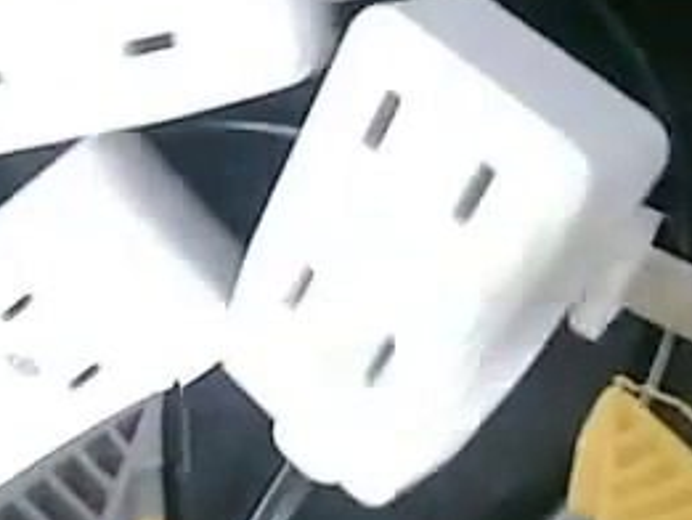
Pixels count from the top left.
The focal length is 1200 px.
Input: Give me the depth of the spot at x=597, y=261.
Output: about 12.9 centimetres
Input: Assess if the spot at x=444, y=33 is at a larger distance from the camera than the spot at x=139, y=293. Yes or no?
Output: no
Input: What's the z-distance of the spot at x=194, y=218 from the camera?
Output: about 15.4 centimetres
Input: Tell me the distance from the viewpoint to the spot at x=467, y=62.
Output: about 11.7 centimetres
